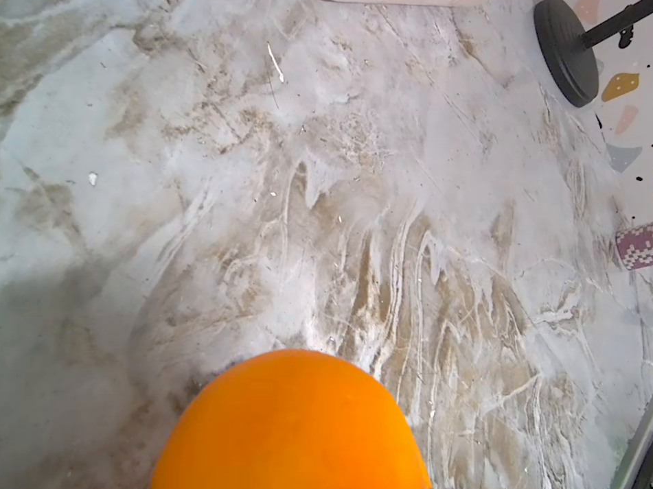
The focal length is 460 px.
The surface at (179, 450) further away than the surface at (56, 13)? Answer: No
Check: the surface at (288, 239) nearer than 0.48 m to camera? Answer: Yes
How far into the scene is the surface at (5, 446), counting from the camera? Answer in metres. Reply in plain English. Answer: 0.112 m.
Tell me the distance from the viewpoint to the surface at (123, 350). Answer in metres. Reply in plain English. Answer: The surface at (123, 350) sits about 0.139 m away.
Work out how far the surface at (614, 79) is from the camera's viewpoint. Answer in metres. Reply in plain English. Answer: 0.595 m, roughly.
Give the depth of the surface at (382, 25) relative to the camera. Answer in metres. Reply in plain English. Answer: That's 0.291 m.
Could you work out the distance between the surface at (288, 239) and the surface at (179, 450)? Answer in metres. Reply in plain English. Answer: About 0.113 m.
